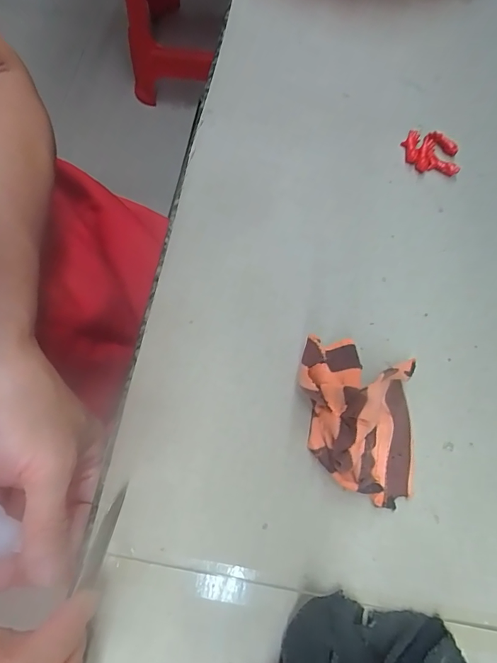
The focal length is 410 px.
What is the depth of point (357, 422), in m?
0.184
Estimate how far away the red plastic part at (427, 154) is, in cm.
27.0
